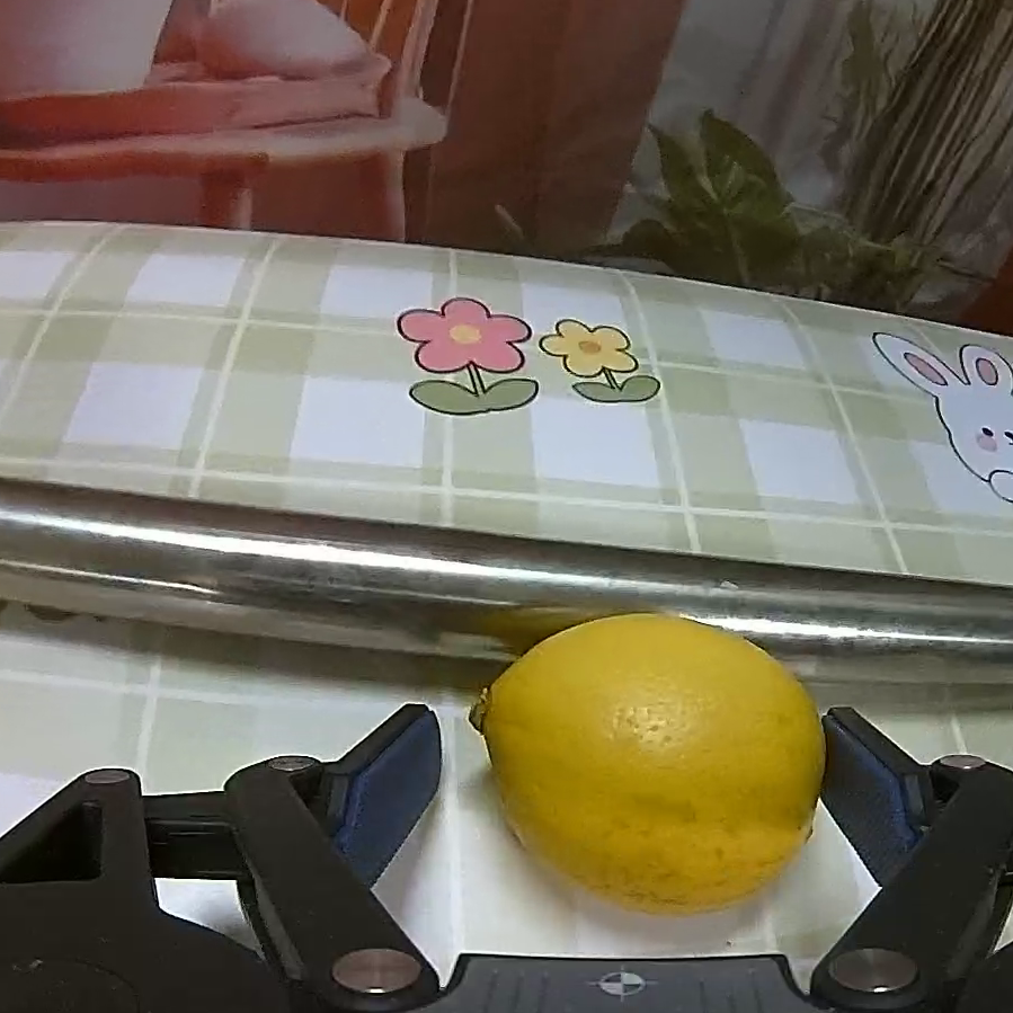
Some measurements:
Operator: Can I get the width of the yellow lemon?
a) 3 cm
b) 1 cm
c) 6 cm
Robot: c
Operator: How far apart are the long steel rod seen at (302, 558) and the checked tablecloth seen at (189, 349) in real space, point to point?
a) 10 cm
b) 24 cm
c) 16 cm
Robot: a
